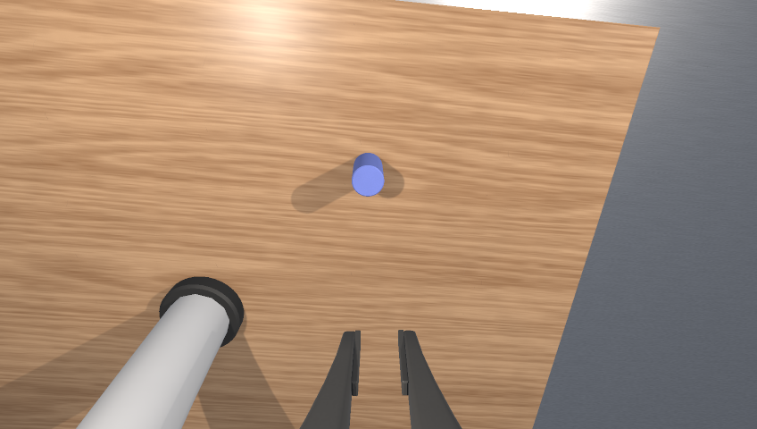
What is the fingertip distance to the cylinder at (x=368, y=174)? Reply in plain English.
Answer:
Distance is 9.7 in.
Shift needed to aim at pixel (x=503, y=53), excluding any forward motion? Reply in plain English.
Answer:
4.6 in right and 3.4 in up should do it.
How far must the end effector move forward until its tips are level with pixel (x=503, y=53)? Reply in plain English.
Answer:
Something like 11.7 in.
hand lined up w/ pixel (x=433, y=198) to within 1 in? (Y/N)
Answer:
N
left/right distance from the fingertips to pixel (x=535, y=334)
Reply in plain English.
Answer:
My estimate is 7.7 in right.
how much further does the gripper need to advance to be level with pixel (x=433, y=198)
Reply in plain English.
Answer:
11.7 in ahead.
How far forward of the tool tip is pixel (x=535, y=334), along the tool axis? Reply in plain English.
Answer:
About 11.8 in, forward only.
